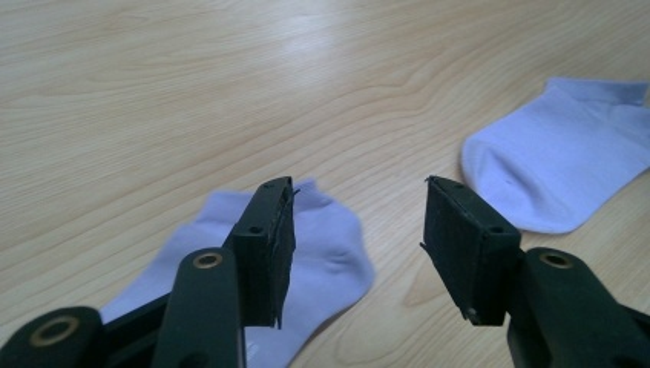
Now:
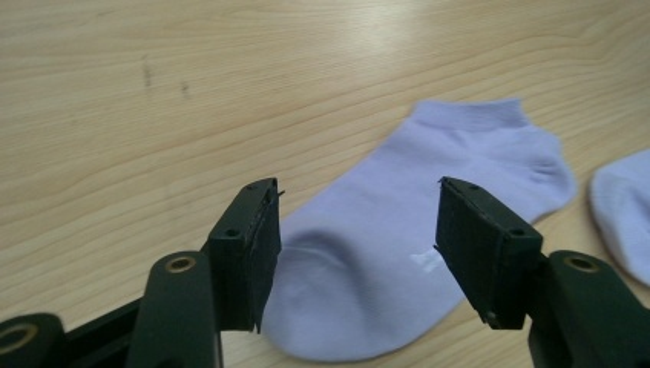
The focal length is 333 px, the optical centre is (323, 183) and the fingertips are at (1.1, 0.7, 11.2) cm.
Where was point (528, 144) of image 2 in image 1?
[324, 230]
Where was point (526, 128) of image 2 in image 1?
[329, 207]
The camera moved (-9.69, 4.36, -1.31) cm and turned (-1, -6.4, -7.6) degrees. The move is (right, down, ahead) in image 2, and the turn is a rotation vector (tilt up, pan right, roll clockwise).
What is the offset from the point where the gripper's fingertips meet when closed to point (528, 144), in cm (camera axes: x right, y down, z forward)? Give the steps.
In image 1: (324, 230)
Lens distortion: small
Corrected for the turn = (324, 230) rotated by (1, 6.4, 7.6) degrees = (355, 227)
Parallax in x = 355 − 528 = -173 px
Pixels from centre = 355 − 323 = 32 px
Depth = (focal length × move right − pixels from centre × move ahead) ÷ parallax = (333 × (-9.69) − 32 × (-1.31)) ÷ (-173) = (-3226.77 − (-41.92)) ÷ (-173) = -3184.85 ÷ (-173) = 18.4 cm
Right of the camera = (x − centre x) × depth ÷ focal length = (528 − 323) × 18.4 ÷ 333 = 11.3 cm
Down from the camera = (y − centre y) × depth ÷ focal length = (144 − 183) × 18.4 ÷ 333 = -2.2 cm
From the fingertips = (right, down, depth) − fingertips = (11.3, -2.2, 18.4) − (1.1, 0.7, 11.2) = (10.2, -2.9, 7.2) cm
If I closed now, would that point be between the fingertips? no
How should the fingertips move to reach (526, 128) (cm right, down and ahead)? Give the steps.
In image 1: (329, 207)
Lens distortion: small
Corrected for the turn = (329, 207) rotated by (1, 6.4, 7.6) degrees = (363, 204)
Parallax in x = 363 − 526 = -163 px
Pixels from centre = 363 − 323 = 40 px
Depth = (focal length × move right − pixels from centre × move ahead) ÷ parallax = (333 × (-9.69) − 40 × (-1.31)) ÷ (-163) = (-3226.77 − (-52.4)) ÷ (-163) = -3174.37 ÷ (-163) = 19.5 cm
Right of the camera = (x − centre x) × depth ÷ focal length = (526 − 323) × 19.5 ÷ 333 = 11.9 cm
Down from the camera = (y − centre y) × depth ÷ focal length = (128 − 183) × 19.5 ÷ 333 = -3.2 cm
From the fingertips = (right, down, depth) − fingertips = (11.9, -3.2, 19.5) − (1.1, 0.7, 11.2) = (10.8, -3.9, 8.3) cm
If I closed now, would that point be between the fingertips? no
